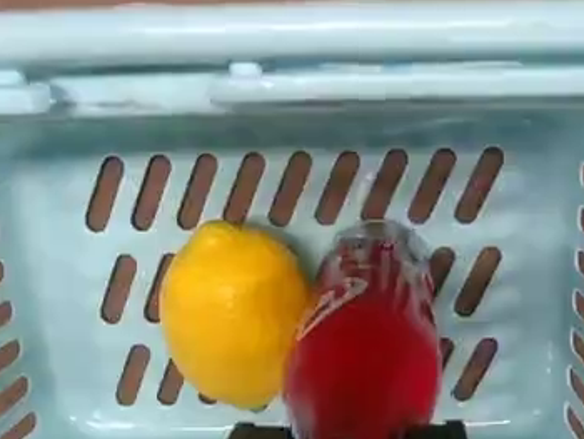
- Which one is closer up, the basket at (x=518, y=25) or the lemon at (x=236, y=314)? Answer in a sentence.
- Of the two, the basket at (x=518, y=25) and the lemon at (x=236, y=314), the one nearest the camera is the basket.
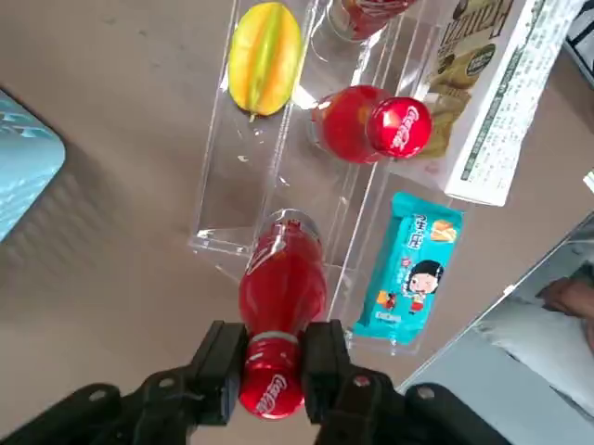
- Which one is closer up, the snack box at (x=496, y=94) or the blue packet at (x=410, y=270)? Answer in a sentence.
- Of the two, the snack box at (x=496, y=94) and the blue packet at (x=410, y=270), the one nearest the camera is the snack box.
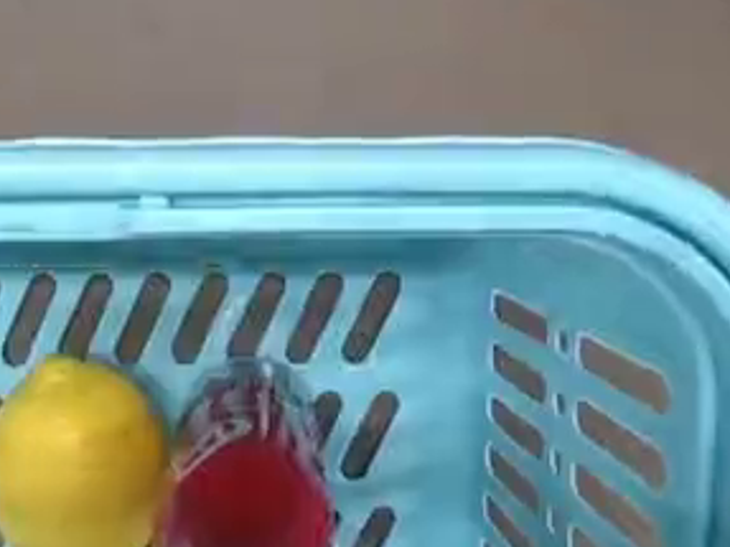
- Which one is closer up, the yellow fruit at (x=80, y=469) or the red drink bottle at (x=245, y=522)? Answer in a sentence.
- Of the two, the yellow fruit at (x=80, y=469) and the red drink bottle at (x=245, y=522), the one nearest the camera is the red drink bottle.
